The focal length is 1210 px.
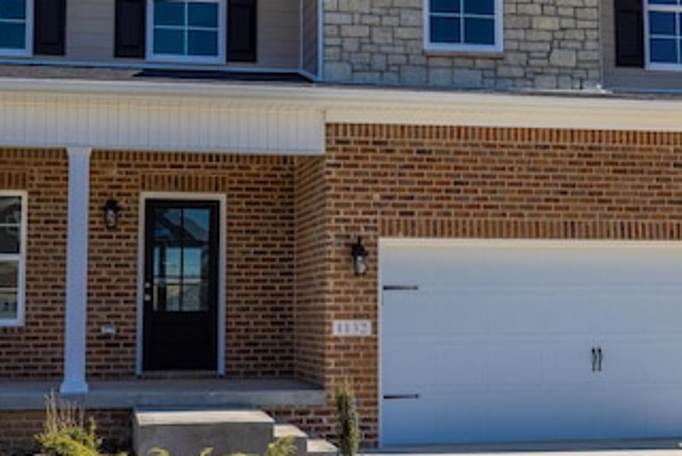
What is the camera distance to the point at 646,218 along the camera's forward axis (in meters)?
13.0

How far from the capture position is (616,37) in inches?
577

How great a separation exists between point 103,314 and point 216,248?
5.07 ft

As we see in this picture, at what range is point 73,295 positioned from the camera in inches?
467

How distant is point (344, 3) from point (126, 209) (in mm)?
3506

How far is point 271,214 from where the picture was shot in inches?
567

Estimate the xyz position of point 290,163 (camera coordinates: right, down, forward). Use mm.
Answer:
(-601, -780, 14423)

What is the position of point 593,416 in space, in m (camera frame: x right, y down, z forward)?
(2.68, 2.00, 12.98)

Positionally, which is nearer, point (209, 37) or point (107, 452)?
point (107, 452)

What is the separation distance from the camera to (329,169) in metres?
12.4

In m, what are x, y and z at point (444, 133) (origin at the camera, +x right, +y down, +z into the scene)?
(1.08, -1.00, 12.65)

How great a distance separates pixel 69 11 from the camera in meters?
14.0

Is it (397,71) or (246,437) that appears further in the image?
(397,71)

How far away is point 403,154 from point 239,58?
2884 millimetres

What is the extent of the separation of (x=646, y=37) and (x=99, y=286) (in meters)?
7.26

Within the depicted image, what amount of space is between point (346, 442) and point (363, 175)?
3216 mm

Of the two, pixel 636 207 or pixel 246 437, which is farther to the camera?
pixel 636 207

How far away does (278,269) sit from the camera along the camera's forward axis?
565 inches

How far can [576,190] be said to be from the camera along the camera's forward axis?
42.2ft

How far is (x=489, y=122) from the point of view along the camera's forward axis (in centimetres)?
1272

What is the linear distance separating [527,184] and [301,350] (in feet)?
10.4
